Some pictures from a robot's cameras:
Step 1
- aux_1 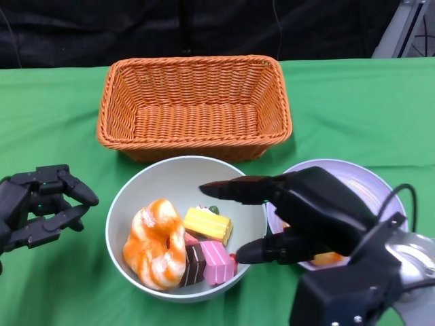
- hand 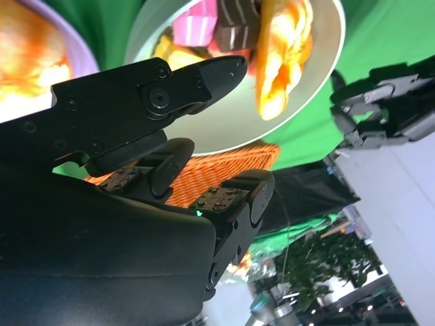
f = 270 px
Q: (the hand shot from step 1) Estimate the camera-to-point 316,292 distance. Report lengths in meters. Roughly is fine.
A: about 3.9 metres
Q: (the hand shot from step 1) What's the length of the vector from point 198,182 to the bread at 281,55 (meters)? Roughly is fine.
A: about 0.3 metres
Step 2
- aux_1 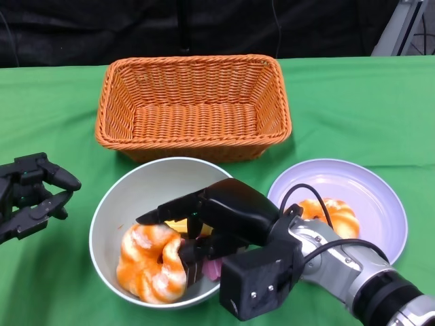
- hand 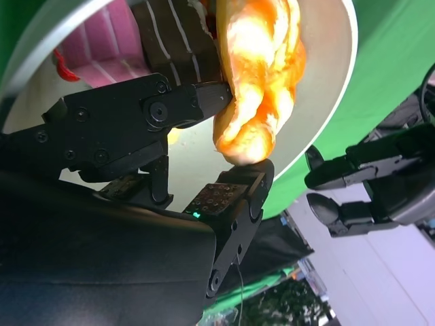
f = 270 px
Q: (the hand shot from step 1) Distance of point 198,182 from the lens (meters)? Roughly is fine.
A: about 0.5 metres
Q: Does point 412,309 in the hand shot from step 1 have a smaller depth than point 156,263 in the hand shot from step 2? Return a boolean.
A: false
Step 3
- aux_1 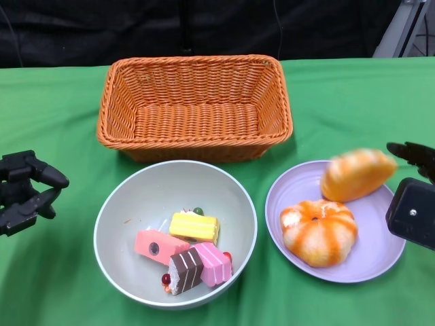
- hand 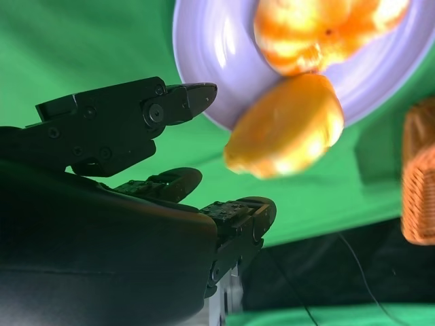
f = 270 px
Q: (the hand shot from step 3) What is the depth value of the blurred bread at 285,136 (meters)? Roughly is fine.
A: about 0.2 metres
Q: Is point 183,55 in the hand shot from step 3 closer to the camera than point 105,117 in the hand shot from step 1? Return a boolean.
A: false
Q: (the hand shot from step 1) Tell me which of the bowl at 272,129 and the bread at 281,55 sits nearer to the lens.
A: the bread
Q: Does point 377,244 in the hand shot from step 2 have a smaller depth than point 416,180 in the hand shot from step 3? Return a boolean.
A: false
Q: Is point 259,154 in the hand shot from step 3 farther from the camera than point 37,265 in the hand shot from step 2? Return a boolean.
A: true
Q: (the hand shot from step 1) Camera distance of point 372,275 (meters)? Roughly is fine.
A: about 4.3 metres
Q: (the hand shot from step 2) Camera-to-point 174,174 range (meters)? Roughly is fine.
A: about 0.2 metres
